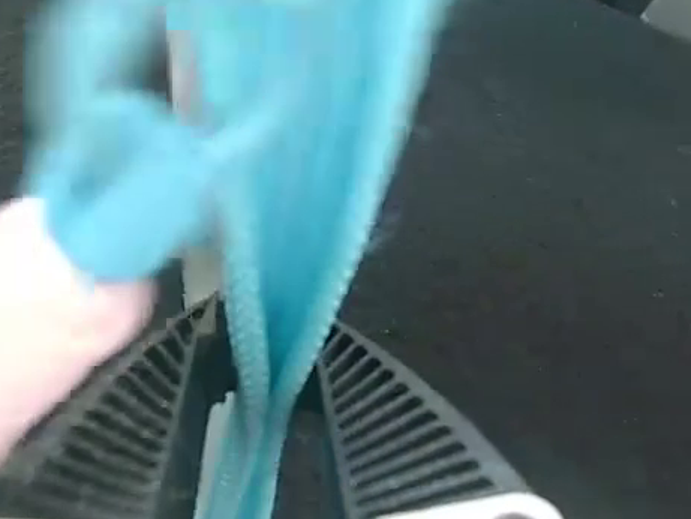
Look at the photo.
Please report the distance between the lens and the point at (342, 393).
around 10.4 cm

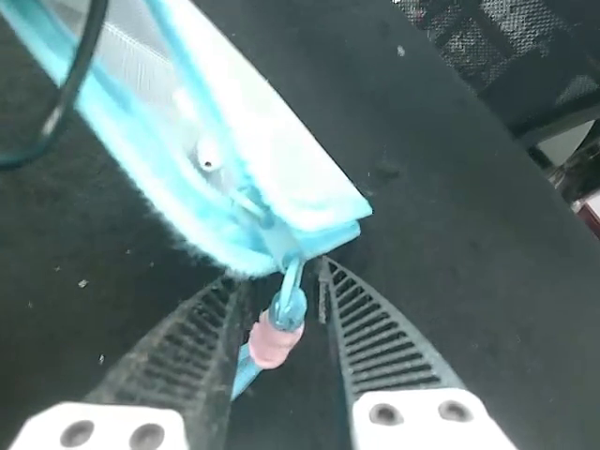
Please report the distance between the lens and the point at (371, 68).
around 40.0 cm

